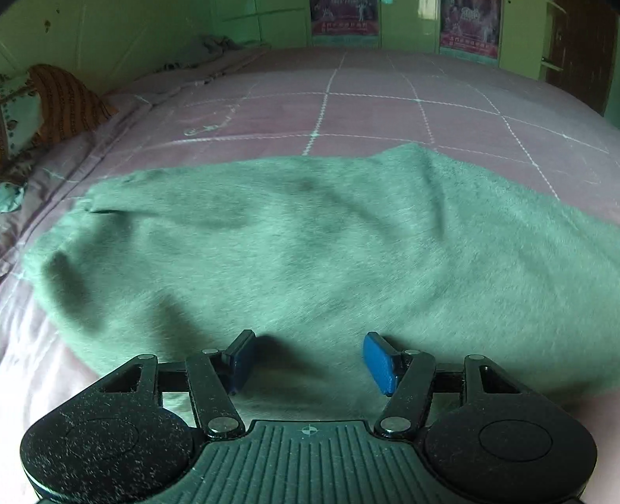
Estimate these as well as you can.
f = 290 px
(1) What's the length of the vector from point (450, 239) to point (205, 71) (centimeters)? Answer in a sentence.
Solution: As the crow flies, point (450, 239) to point (205, 71) is 86.0 centimeters.
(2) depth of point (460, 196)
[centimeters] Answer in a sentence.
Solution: The z-distance from the camera to point (460, 196) is 22.1 centimeters.
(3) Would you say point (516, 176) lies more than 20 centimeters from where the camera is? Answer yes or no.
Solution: yes
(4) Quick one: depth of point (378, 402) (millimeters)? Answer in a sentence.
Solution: Relative to the camera, point (378, 402) sits at a depth of 123 millimeters.
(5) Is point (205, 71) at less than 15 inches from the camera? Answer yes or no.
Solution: no
